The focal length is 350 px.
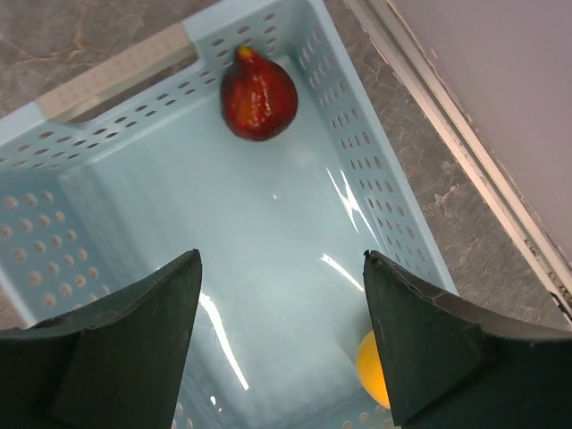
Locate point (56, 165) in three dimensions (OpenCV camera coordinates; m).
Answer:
(-0.151, -0.033, 0.228)

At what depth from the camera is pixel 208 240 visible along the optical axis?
0.859ft

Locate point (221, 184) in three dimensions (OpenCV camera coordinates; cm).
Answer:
(-4.7, -2.3, 25.7)

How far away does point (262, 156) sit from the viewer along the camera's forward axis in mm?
256

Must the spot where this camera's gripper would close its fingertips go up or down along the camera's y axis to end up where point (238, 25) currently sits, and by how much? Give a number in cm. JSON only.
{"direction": "up", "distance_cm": 11.1}

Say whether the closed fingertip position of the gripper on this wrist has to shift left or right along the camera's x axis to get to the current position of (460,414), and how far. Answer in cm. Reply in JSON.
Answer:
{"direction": "right", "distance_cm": 3.8}

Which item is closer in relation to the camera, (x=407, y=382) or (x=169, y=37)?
(x=407, y=382)

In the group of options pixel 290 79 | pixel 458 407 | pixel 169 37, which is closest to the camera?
pixel 458 407

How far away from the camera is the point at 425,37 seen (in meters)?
0.265

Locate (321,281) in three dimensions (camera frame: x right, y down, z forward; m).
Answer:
(0.027, 0.051, 0.270)

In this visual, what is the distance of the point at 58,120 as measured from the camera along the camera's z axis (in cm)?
17.3

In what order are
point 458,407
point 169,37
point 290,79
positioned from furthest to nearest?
point 290,79, point 169,37, point 458,407

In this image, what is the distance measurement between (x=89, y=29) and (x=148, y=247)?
0.157m

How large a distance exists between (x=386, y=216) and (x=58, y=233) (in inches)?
8.31

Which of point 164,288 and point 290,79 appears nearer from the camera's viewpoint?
point 164,288

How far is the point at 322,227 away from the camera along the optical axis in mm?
265

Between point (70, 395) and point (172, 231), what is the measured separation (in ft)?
0.673

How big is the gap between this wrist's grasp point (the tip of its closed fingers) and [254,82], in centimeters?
10.9

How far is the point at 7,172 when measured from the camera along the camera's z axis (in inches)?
7.67

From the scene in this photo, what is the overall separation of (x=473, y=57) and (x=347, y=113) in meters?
0.115

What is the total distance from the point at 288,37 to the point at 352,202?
12.2 centimetres

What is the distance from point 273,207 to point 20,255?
0.156 m

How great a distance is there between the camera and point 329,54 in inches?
7.03

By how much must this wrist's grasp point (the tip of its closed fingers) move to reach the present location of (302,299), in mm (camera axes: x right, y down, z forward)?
(15, 49, 122)

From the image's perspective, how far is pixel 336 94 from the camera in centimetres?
19.9

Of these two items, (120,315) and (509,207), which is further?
(509,207)

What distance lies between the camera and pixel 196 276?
0.445ft
